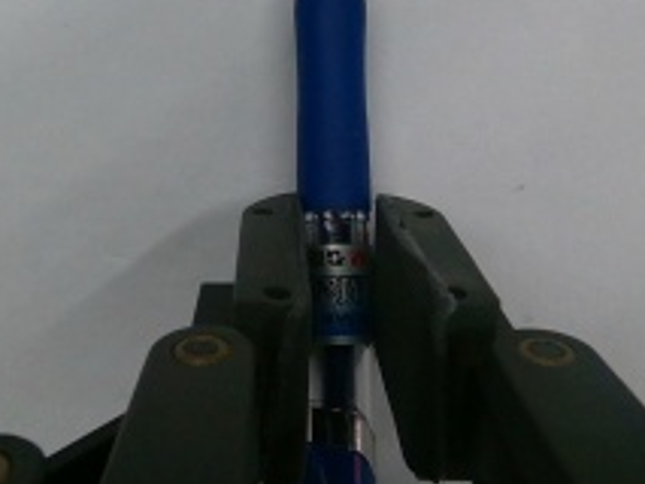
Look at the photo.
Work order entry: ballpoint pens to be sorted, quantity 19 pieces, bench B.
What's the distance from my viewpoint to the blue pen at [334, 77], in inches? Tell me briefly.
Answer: Maybe 3.7 inches.
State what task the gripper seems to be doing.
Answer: It seems to be grasping or releasing a blue pen on a white surface.
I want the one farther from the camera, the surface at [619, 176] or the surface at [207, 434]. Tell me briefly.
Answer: The surface at [619, 176] lies farther out.
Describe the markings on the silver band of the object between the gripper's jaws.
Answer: Small black and red symbols
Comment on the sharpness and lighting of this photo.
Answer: The photo is somewhat dim and slightly blurry, with soft shadows on the pale surface.
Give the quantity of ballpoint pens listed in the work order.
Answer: 19 pieces
